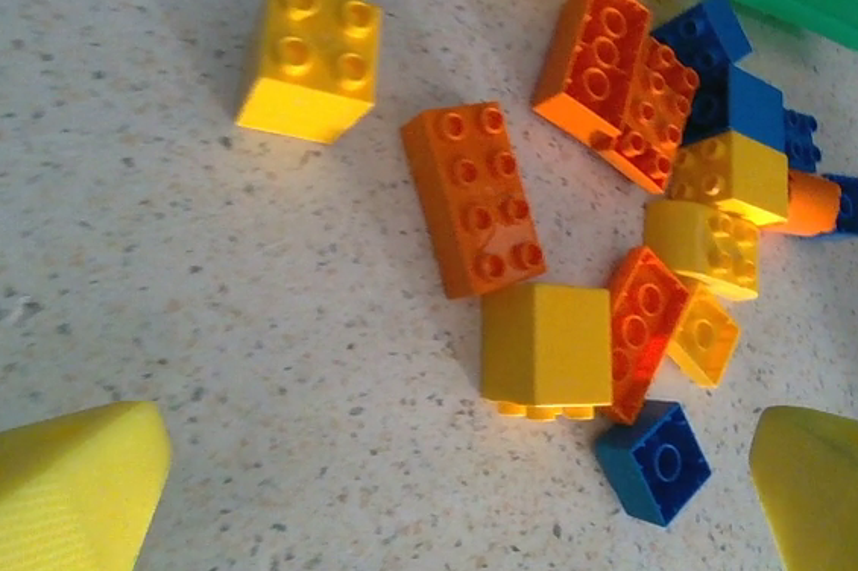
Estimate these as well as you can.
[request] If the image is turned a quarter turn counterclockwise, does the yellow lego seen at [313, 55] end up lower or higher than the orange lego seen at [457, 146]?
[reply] lower
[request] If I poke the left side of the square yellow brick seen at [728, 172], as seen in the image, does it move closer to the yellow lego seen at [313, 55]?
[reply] no
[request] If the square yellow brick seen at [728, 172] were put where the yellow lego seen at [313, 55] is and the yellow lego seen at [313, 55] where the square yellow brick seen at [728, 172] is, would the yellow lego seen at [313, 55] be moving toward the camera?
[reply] no
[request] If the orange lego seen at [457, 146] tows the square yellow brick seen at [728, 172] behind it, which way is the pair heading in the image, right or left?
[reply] left
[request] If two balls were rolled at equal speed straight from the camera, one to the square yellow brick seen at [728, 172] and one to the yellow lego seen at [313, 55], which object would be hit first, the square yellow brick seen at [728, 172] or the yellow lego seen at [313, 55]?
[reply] the yellow lego
